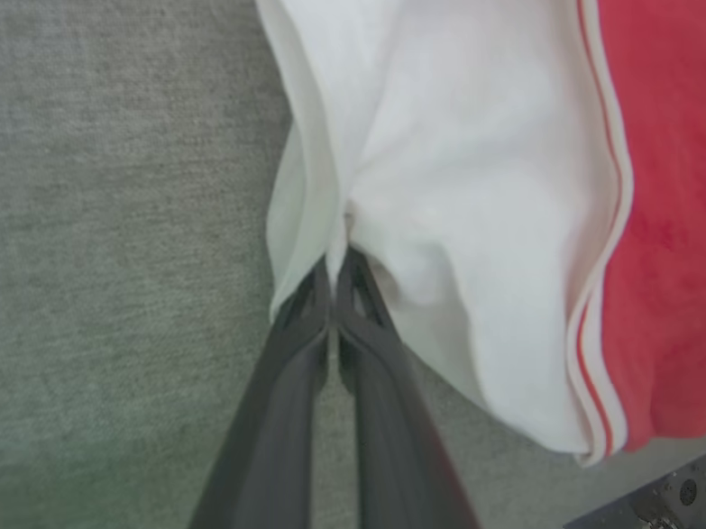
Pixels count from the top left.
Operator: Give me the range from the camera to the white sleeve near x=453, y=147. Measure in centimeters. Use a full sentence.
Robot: The camera is separated from the white sleeve near x=453, y=147 by 10.4 cm.
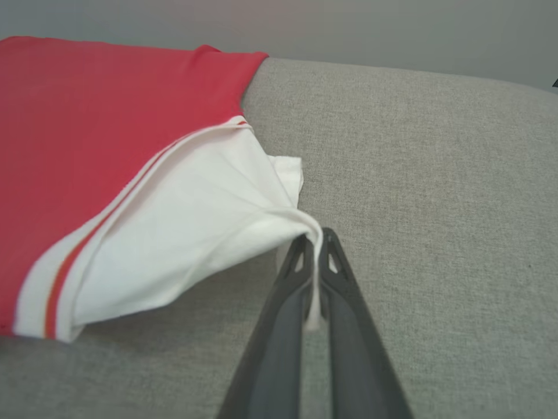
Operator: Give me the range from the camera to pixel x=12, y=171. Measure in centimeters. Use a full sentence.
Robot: The camera is separated from pixel x=12, y=171 by 20.1 cm.
